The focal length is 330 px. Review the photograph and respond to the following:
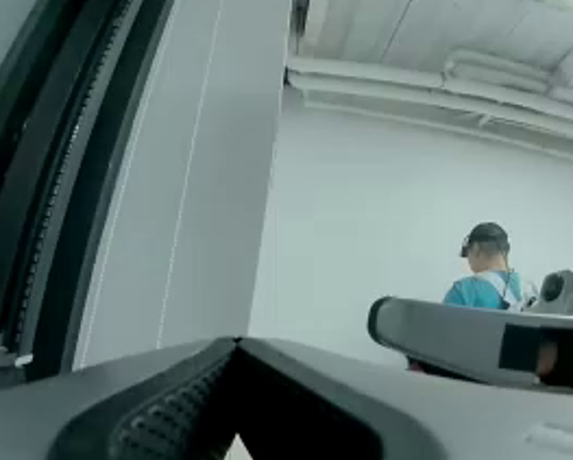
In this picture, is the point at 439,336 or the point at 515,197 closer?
the point at 439,336

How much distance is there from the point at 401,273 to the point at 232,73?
1948 millimetres

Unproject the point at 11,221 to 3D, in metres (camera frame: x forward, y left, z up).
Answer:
(0.328, 0.340, 0.001)

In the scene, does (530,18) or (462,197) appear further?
(462,197)

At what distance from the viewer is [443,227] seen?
7.316 feet

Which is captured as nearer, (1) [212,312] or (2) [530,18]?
(1) [212,312]

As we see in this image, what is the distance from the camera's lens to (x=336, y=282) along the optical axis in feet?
6.910

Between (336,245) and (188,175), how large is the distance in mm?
1760

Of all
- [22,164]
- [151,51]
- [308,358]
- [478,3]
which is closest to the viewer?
[308,358]

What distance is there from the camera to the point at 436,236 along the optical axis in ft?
7.270

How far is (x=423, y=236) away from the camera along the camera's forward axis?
2.206m

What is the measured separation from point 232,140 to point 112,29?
259 mm

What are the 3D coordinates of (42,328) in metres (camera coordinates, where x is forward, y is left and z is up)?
(0.358, 0.312, -0.139)

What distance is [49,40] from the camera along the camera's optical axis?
38.2cm

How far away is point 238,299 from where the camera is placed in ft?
1.380

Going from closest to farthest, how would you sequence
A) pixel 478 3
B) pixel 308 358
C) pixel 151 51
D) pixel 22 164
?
pixel 308 358 → pixel 22 164 → pixel 151 51 → pixel 478 3

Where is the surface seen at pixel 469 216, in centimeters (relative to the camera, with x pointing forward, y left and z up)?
(225.8, -131.3, 6.8)

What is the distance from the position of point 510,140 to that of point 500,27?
913 millimetres

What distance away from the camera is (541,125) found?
2.051 metres

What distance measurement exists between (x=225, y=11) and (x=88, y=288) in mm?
525

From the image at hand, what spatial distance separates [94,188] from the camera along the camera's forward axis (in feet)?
1.305

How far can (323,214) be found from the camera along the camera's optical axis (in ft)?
7.090

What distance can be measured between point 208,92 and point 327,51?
194.7 cm
